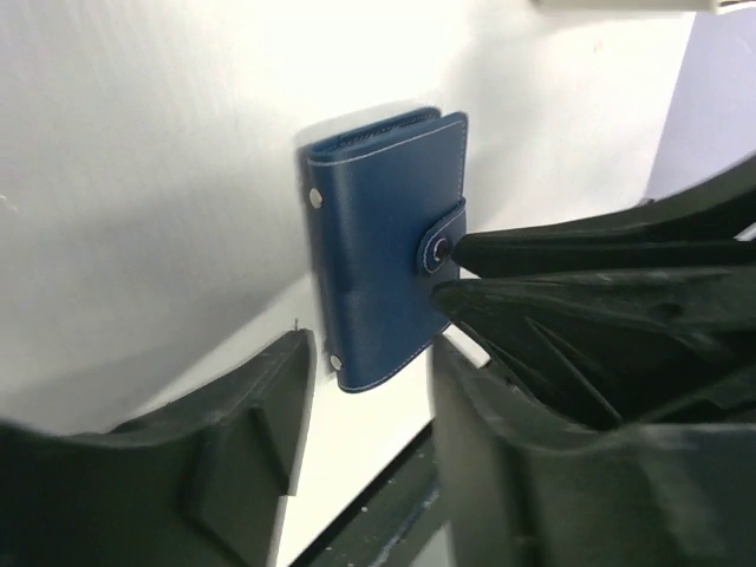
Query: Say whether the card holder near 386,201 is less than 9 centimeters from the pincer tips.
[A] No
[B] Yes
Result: B
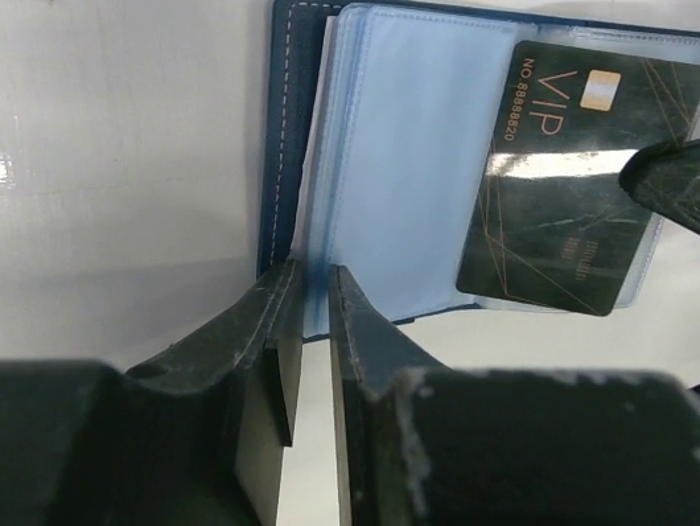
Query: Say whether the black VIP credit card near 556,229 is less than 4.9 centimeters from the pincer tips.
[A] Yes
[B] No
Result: B
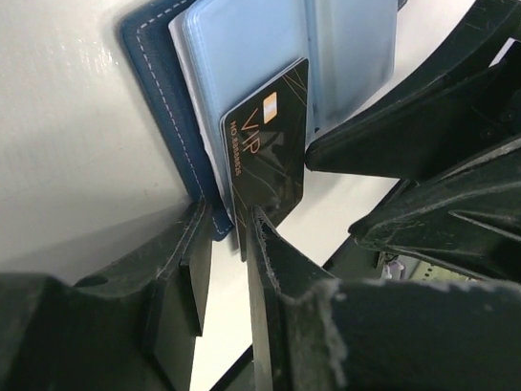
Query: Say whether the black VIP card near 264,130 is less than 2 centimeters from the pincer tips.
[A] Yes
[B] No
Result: B
